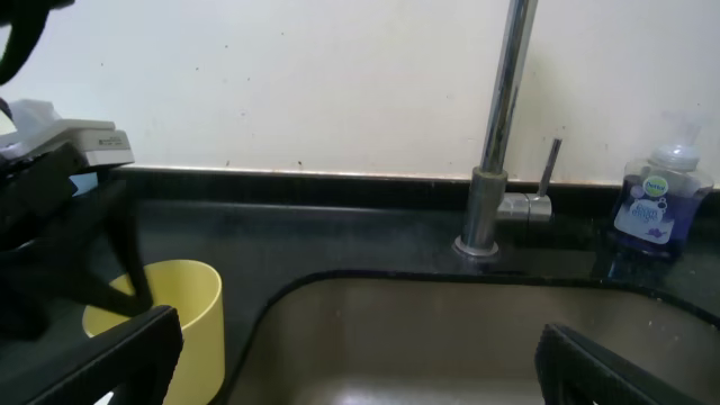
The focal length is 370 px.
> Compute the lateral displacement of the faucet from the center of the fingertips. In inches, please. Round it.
Around 5 in right.
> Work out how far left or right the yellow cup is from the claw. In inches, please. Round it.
Best guess: 5 in left.
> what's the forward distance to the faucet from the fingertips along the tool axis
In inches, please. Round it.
Roughly 11 in ahead of the tips.
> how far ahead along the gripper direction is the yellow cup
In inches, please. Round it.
5 in from the fingertips.
